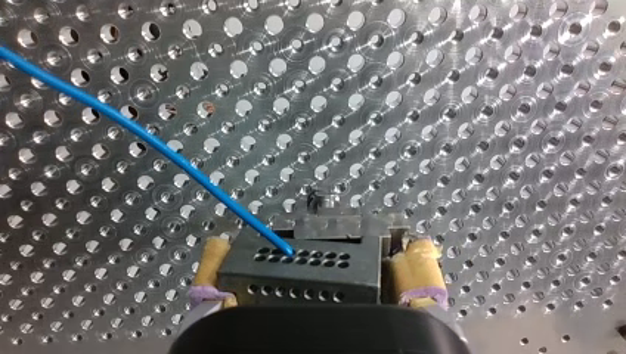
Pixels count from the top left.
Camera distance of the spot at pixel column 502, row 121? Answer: 0.244 meters
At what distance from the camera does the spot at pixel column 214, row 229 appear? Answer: 0.263 meters
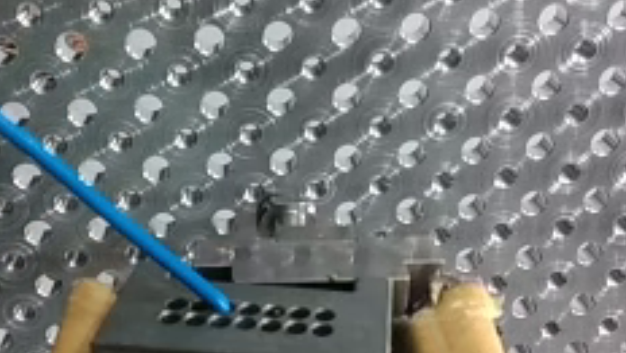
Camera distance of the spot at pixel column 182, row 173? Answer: 0.249 meters
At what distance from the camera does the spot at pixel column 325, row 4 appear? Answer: 0.233 meters
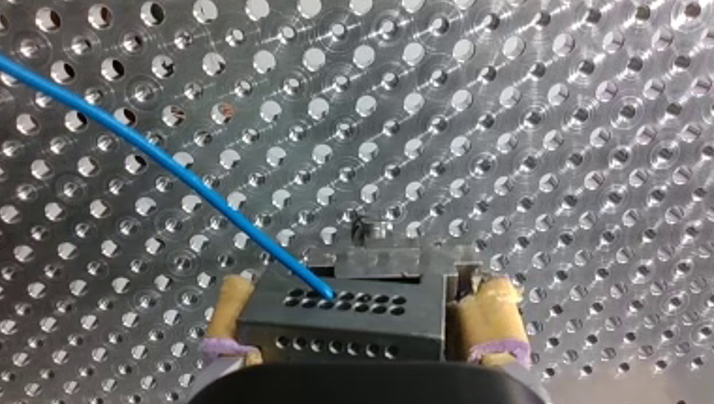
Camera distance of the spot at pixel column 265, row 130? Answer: 0.237 meters
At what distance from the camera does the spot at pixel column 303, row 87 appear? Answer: 0.231 meters
